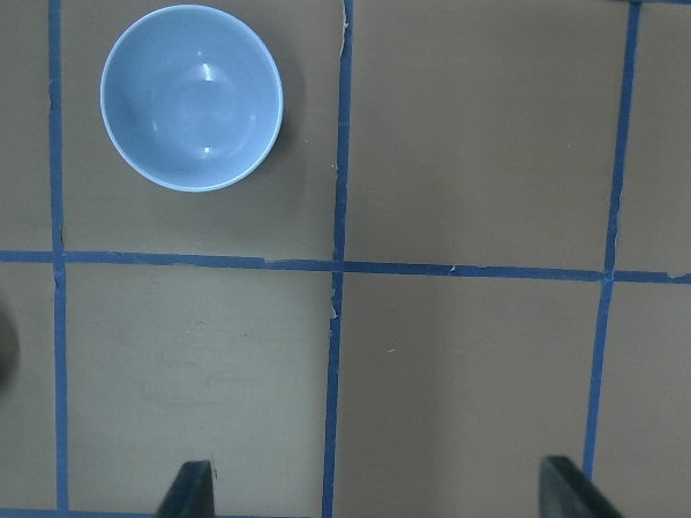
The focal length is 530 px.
Report the horizontal and vertical correction that brings the gripper in line with the blue bowl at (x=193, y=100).
a: right by 0.129 metres; up by 0.172 metres
b: left by 0.129 metres; down by 0.172 metres
c: left by 0.129 metres; up by 0.172 metres
d: right by 0.129 metres; down by 0.172 metres
Answer: c
How far is the blue bowl from where the picture was taken?
a: 0.914 metres
b: 0.443 metres
Answer: b
